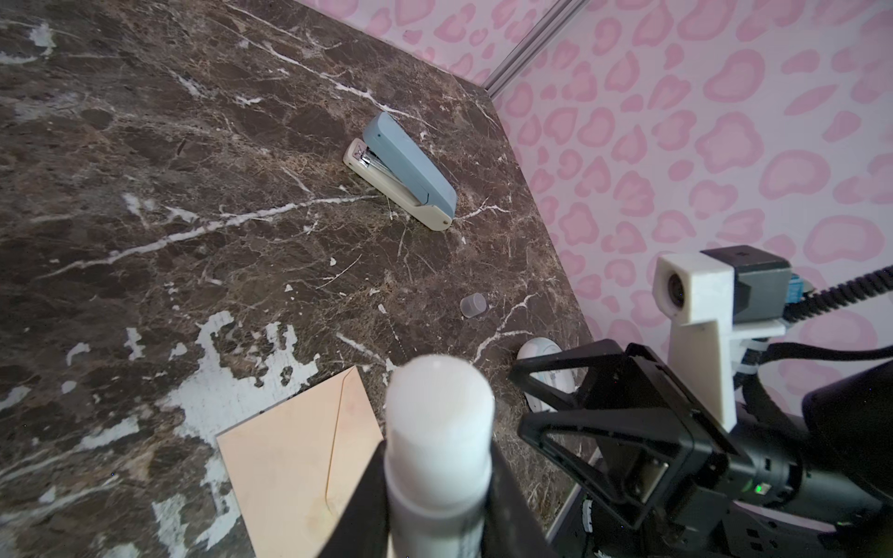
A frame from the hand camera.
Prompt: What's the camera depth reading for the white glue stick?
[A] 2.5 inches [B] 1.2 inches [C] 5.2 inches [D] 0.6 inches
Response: [A] 2.5 inches

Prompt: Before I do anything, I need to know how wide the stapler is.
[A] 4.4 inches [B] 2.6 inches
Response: [B] 2.6 inches

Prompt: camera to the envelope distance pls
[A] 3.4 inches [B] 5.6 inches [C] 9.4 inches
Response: [C] 9.4 inches

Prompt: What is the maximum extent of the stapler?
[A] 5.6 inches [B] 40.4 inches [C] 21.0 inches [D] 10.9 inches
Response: [A] 5.6 inches

